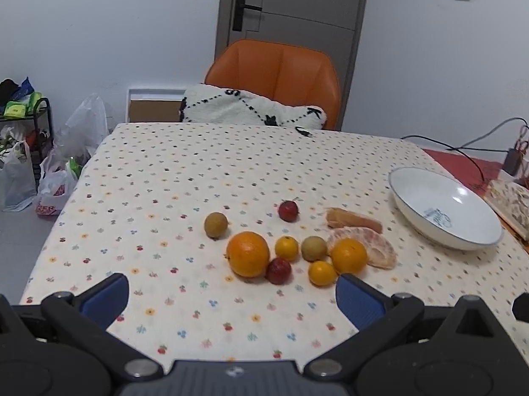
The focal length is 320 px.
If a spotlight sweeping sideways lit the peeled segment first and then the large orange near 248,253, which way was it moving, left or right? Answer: left
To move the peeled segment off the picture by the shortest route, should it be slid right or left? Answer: right
